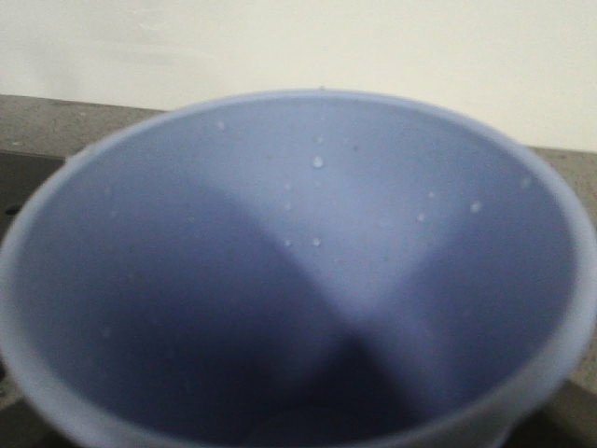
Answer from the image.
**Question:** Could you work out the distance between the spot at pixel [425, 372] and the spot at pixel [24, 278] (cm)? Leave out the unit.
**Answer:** 8.7

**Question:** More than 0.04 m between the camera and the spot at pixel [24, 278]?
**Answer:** Yep.

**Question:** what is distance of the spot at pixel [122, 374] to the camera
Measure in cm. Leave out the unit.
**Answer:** 8.4

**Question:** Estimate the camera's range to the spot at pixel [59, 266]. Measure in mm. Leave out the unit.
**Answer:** 78

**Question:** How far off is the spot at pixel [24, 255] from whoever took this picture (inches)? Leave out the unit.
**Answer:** 2.8

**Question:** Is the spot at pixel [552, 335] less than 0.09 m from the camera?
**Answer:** Yep.

